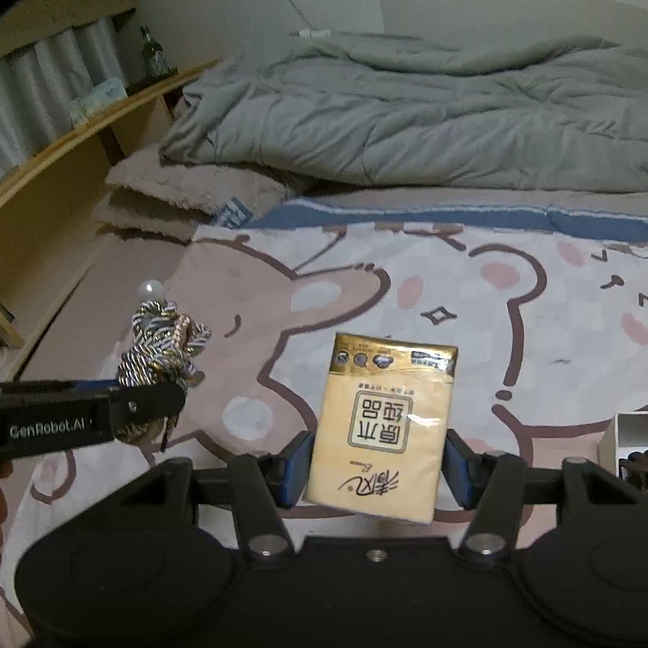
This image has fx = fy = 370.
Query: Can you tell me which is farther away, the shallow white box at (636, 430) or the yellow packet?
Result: shallow white box
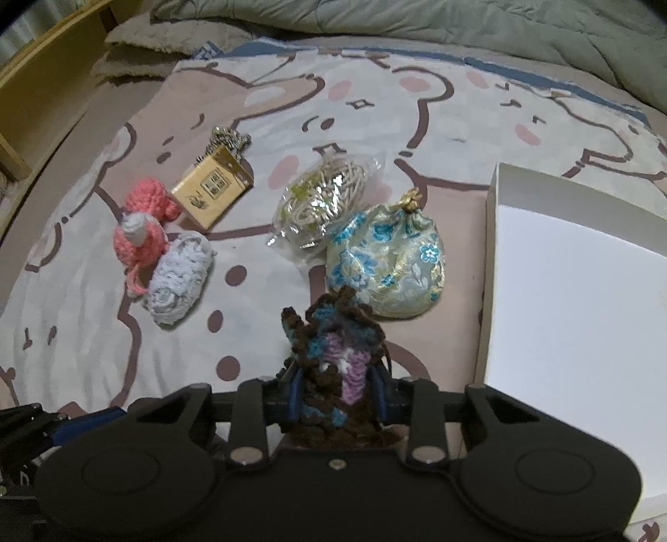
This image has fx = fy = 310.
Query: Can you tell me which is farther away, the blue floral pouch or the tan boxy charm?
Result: tan boxy charm
